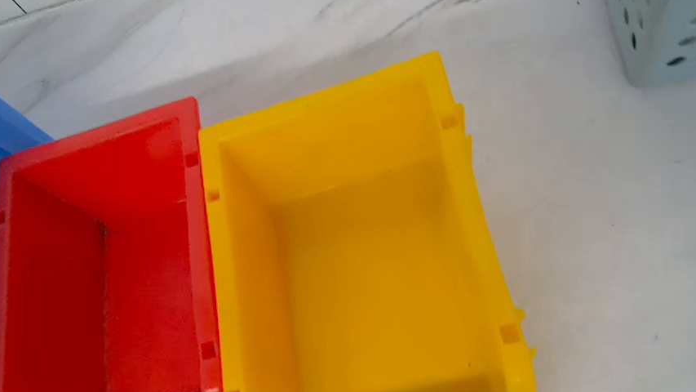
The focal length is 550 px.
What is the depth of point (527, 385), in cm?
20.4
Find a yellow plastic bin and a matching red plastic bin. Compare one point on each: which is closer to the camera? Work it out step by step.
Yellow plastic bin: pixel (377, 357), depth: about 29.5 cm
Matching red plastic bin: pixel (105, 367), depth: about 33.4 cm
Depths: 29.5 < 33.4
Closer: yellow plastic bin
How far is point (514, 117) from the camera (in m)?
0.312
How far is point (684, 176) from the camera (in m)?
0.279
